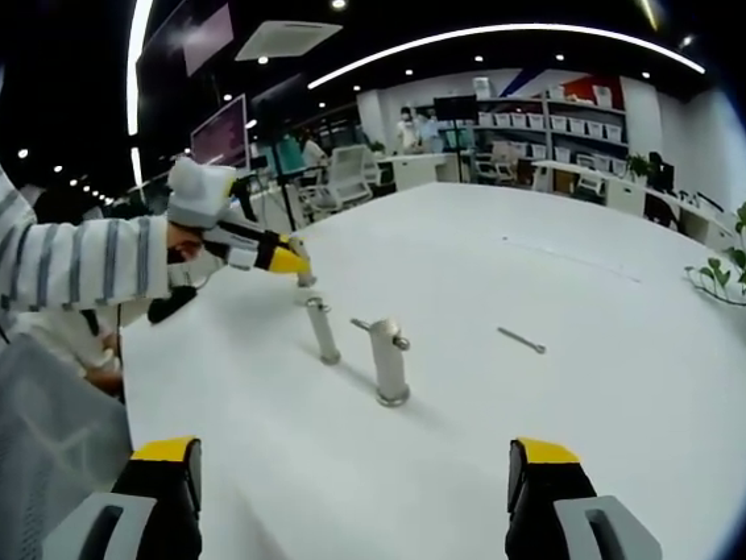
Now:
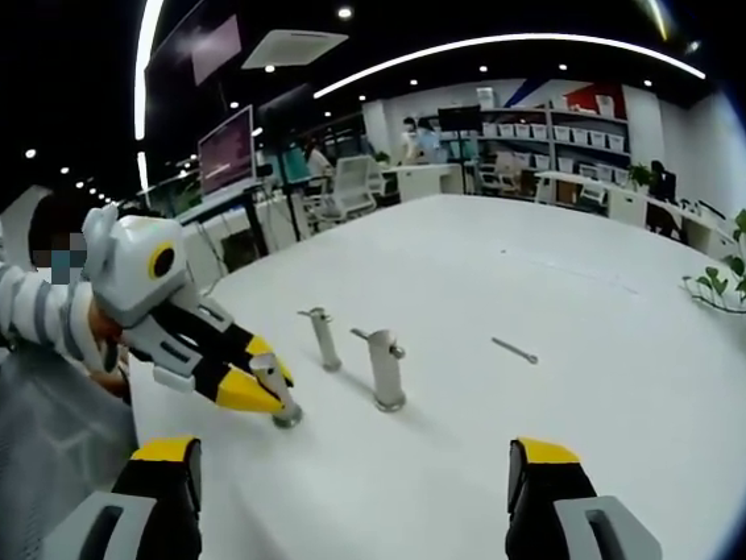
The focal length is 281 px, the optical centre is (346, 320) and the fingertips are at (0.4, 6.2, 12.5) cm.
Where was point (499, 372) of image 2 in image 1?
[505, 363]
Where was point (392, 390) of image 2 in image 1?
[395, 384]
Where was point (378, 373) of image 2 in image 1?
[381, 366]
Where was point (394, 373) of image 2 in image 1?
[398, 366]
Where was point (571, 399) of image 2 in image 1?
[578, 391]
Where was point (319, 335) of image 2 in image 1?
[316, 326]
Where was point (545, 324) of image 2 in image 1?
[549, 313]
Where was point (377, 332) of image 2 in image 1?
[379, 322]
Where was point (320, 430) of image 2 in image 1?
[321, 425]
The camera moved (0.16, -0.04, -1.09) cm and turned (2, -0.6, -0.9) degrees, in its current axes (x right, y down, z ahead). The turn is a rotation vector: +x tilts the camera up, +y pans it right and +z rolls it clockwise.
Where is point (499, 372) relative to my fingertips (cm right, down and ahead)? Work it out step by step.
Match in image 1: (505, 363)
Lens distortion: large, but it mostly cancels out here
Corrected for the turn = (505, 363) rotated by (-2, 0.6, 0.9) degrees = (509, 376)
Parallax in x = 509 - 499 = 10 px
Pixels from centre = 509 - 346 = 163 px
Depth = (focal length · move right - pixels from centre · move ahead) / parallax = (281 · 0.16 - 163 · (-1.09)) / 10 = (44.96 - (-177.67)) / 10 = 222.63 / 10 = 22.3 cm
Right of the camera ≈ 13.8 cm
Down from the camera ≈ 4.7 cm
From the fingertips = (right, down, depth) - fingertips = (13.8, 4.7, 22.3) - (0.4, 6.2, 12.5) = (13.4, -1.5, 9.8) cm
Would closing now pinch that exact spot? no
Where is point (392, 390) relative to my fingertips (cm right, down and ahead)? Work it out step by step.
Match in image 1: (395, 384)
Lens distortion: small
Corrected for the turn = (395, 384) rotated by (-2, 0.6, 0.9) degrees = (397, 395)
Parallax in x = 397 - 392 = 5 px, too small to triangulate
Depth by eye ≈ 20.2 cm
Right of the camera ≈ 3.4 cm
Down from the camera ≈ 5.2 cm
From the fingertips = (right, down, depth) - fingertips = (3.4, 5.2, 20.2) - (0.4, 6.2, 12.5) = (3.0, -1.0, 7.7) cm
Would closing now pinch that exact spot? no
